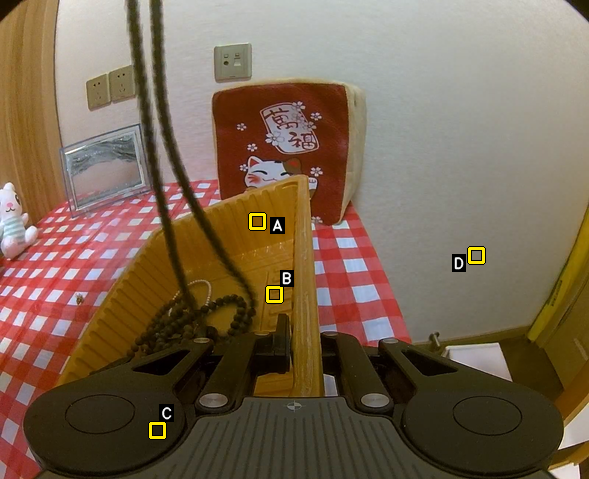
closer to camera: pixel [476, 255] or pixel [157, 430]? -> Pixel [157, 430].
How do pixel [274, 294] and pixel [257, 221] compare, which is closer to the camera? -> Pixel [274, 294].
